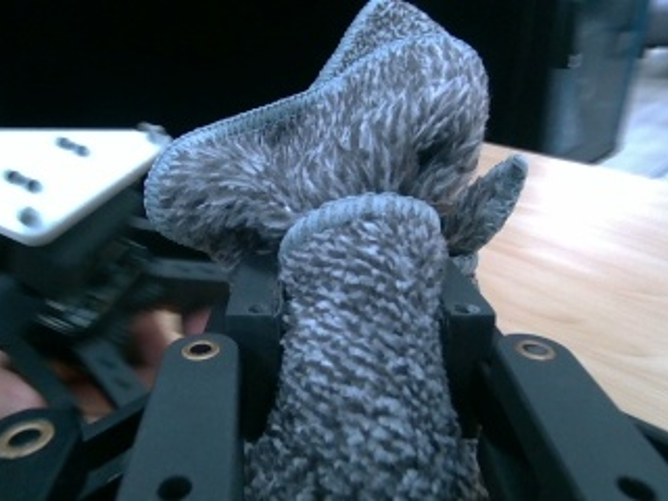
* **est. distance the spot at (393, 28) to the grey cloth at (353, 272):** 5.6 cm.
* **estimated depth of the grey cloth at (353, 272):** 7.9 cm.
* **depth of the spot at (305, 134):** 9.3 cm.
* **Euclidean the spot at (328, 385)–the spot at (418, 84):** 5.8 cm.
* **real distance the spot at (305, 134) to the spot at (224, 32):** 106.9 cm.
* **the spot at (224, 32) distance to camera:** 101.8 cm.
* **the spot at (159, 332) camera distance:** 20.6 cm.
